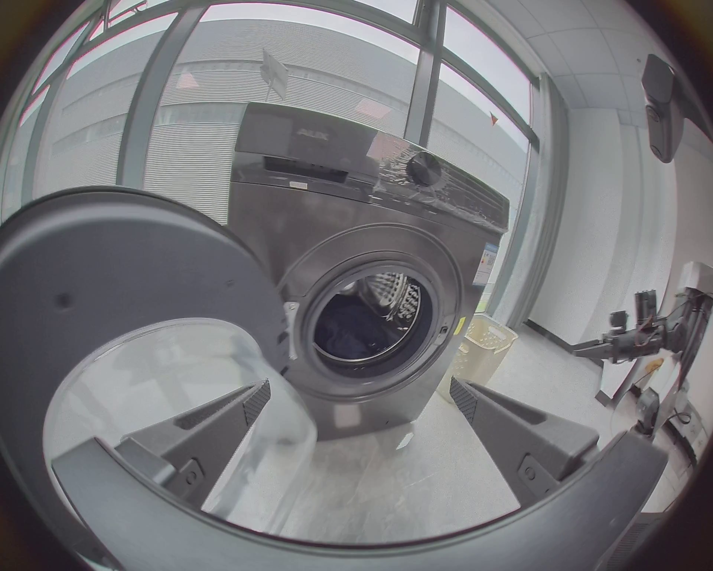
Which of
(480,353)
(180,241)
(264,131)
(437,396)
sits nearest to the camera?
(180,241)

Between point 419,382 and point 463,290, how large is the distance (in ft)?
1.01

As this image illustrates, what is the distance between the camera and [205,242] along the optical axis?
0.378 ft

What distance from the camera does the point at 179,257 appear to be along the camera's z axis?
97 millimetres

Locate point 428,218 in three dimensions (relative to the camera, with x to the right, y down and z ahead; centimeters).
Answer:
(13.1, -12.0, 32.5)

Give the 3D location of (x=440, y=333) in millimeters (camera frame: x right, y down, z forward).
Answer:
(224, 129, 477)

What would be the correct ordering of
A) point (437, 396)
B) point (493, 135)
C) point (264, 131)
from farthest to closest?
point (493, 135) → point (437, 396) → point (264, 131)

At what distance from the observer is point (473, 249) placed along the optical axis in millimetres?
391

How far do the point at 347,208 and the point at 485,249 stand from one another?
347 mm

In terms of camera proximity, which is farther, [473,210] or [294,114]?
[473,210]

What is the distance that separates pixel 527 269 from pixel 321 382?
1996 mm

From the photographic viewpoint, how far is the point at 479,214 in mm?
349

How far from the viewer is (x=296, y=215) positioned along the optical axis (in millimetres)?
264

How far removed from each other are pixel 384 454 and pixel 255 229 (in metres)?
0.75

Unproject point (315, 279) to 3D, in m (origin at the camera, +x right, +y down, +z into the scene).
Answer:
(-0.068, -0.009, 0.318)

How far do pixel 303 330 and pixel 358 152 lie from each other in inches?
12.29

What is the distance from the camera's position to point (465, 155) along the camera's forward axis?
103.4cm

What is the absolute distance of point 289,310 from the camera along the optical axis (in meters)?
0.32

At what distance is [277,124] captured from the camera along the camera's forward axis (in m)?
0.20

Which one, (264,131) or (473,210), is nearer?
(264,131)

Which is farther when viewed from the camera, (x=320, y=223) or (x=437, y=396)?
(x=437, y=396)

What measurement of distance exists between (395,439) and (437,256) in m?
0.66

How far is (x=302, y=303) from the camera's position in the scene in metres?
0.33
